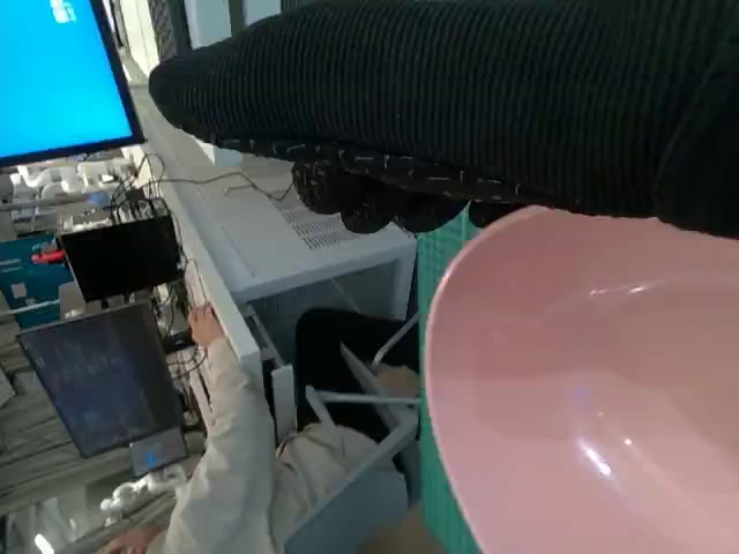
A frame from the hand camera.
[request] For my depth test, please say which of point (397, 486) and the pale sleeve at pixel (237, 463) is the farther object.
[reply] point (397, 486)
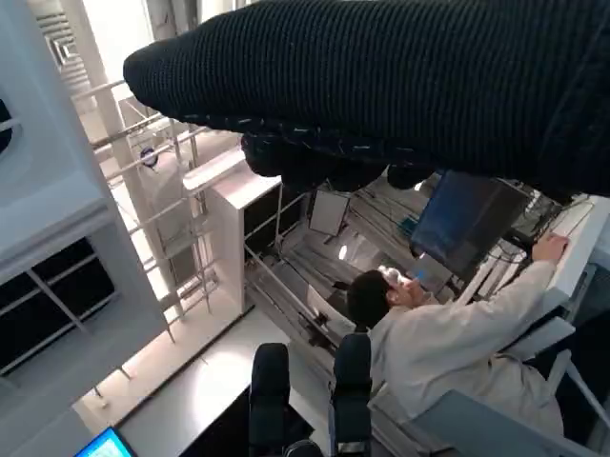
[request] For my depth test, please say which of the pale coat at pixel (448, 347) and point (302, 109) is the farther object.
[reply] the pale coat at pixel (448, 347)
